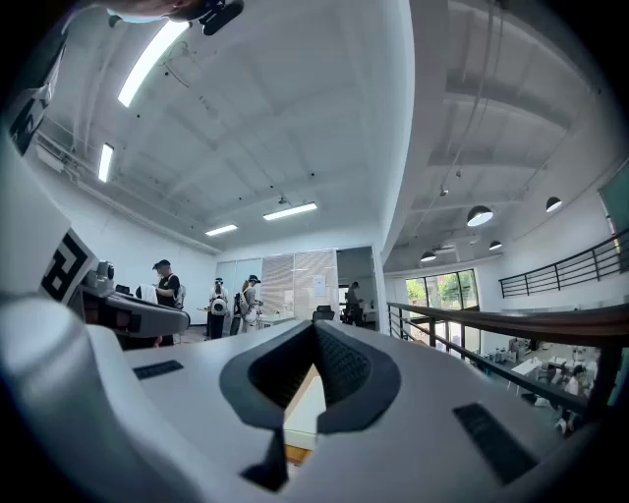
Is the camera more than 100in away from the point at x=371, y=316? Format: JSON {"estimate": true}
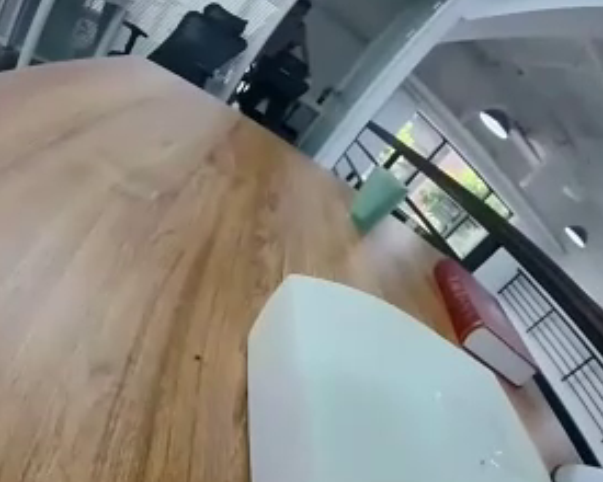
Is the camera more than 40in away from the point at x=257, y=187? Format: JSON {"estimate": false}
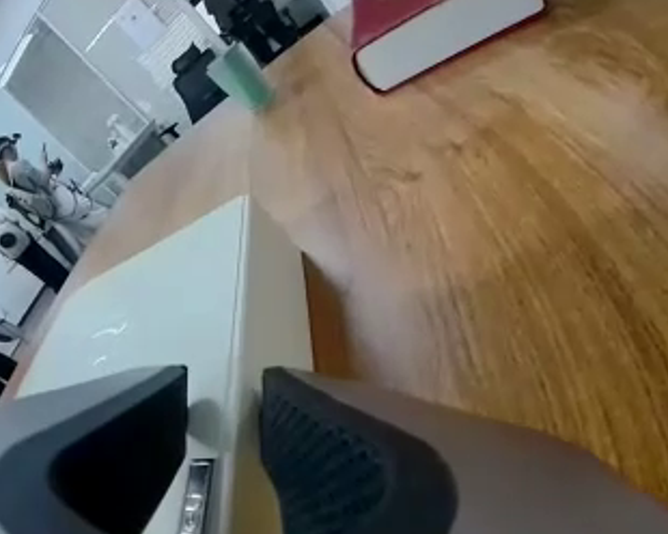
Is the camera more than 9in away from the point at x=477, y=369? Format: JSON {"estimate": false}
